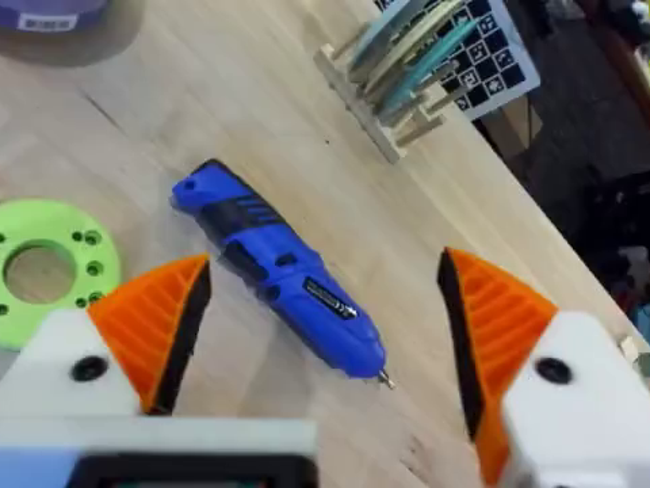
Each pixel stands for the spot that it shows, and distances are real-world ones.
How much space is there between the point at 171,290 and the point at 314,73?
35.2cm

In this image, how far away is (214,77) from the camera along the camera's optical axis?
1.301ft

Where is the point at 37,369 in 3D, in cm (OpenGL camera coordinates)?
(-6.9, -3.0, -11.7)

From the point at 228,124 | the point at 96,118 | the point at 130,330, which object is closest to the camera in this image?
the point at 130,330

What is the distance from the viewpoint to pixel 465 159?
559 millimetres

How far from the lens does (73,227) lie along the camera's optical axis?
0.293m

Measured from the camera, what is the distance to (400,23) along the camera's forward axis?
39.7 cm

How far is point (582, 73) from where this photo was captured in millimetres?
2971

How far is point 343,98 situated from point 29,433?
41.9 cm

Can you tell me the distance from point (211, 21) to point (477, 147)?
0.327 m

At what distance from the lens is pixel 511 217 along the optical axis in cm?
58.5

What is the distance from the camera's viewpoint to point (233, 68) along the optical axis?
0.409 m

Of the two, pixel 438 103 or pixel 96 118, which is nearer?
pixel 96 118

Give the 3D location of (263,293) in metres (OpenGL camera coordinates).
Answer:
(-0.045, -0.036, -0.362)

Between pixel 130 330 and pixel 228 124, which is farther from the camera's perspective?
pixel 228 124

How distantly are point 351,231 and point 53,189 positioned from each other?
0.782ft

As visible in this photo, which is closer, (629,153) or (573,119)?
(573,119)

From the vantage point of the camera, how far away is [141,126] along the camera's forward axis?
0.352 metres

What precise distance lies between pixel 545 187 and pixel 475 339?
2.541 m

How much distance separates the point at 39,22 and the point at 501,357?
1.011 ft

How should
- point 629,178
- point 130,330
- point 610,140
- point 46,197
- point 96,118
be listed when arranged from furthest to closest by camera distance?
point 610,140
point 629,178
point 96,118
point 46,197
point 130,330

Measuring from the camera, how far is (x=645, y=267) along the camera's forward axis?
222.7cm

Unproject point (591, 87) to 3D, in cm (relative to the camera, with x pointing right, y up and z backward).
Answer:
(158.3, 93.4, -298.8)
